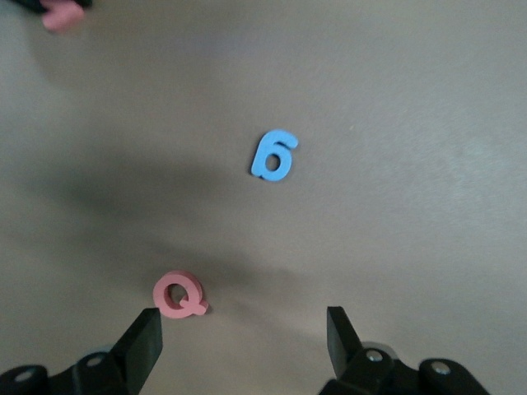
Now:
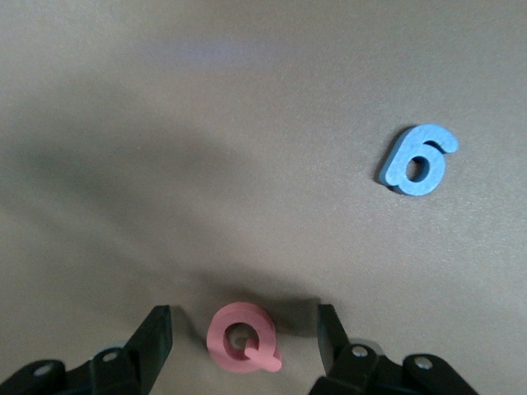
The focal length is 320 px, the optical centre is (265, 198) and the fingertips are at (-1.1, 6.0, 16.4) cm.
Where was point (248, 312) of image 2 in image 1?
[177, 275]
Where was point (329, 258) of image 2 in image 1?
[226, 230]
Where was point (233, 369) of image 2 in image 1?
[173, 316]
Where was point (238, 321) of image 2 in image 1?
[172, 282]
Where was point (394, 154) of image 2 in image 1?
[255, 154]
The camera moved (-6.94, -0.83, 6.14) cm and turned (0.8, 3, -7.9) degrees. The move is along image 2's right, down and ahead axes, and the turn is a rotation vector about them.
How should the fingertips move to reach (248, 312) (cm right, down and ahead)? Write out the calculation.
Match in image 1: (177, 275)
Lens distortion: small
Corrected for the turn = (177, 275) rotated by (-0.8, -3, 7.9) degrees = (148, 267)
Shift in x = 148 - 248 = -100 px
Pixels from centre = 148 - 265 = -117 px
Depth = (focal length * move right - pixels from centre * move ahead) / shift = (320 * (-6.94) - (-117) * 6.14) / (-100) = (-2220.8 - (-718.38)) / (-100) = -1502.42 / (-100) = 15.0 cm
Right of the camera = (x - centre x) * depth / focal length = (248 - 265) * 15.0 / 320 = -0.8 cm
Down from the camera = (y - centre y) * depth / focal length = (312 - 198) * 15.0 / 320 = 5.3 cm
Offset = (right, down, depth) - fingertips = (-0.8, 5.3, 15.0) - (-1.1, 6.0, 16.4) = (0.3, -0.7, -1.4) cm
Between the fingers? yes
